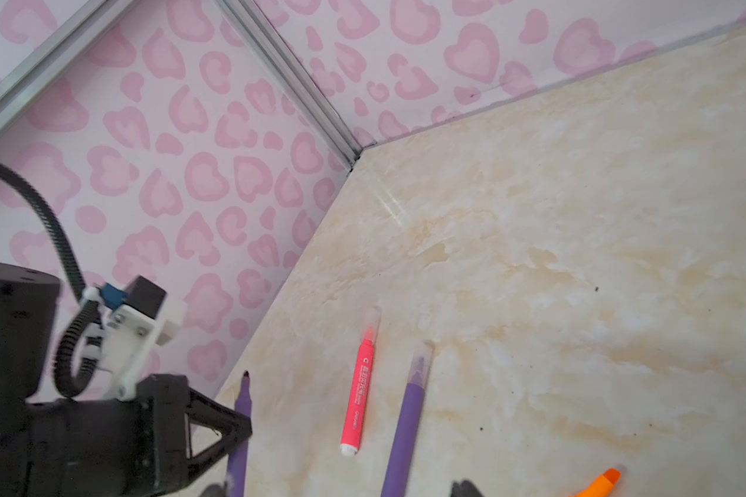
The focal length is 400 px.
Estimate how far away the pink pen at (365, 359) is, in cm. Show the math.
Actual span ≈ 14.3 cm
Opposite edges: (348, 455), (375, 307)
Span in the image = √((375 - 348)² + (455 - 307)²) = 150 px
Distance = focal length · actual span / span in the image = 400 · 14.3 / 150 = 38.1 cm
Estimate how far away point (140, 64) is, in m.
0.563
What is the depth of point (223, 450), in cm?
29.8
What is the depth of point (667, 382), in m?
0.226
